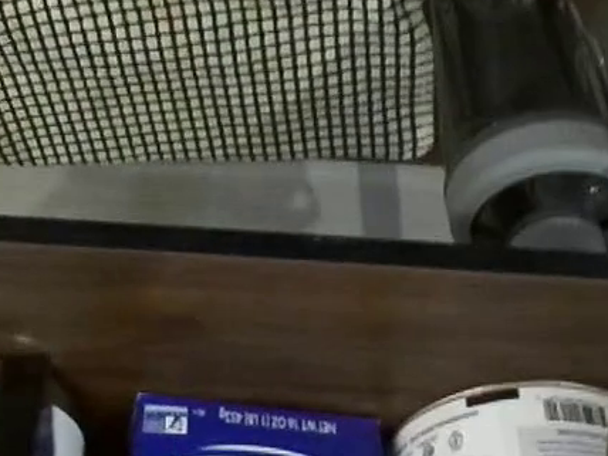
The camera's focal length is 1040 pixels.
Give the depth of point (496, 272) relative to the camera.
0.352 meters.
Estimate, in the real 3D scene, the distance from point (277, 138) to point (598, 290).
0.475 meters.
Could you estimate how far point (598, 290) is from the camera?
0.360 meters.
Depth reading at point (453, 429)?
0.395 meters.
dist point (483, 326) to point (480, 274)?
0.027 meters.
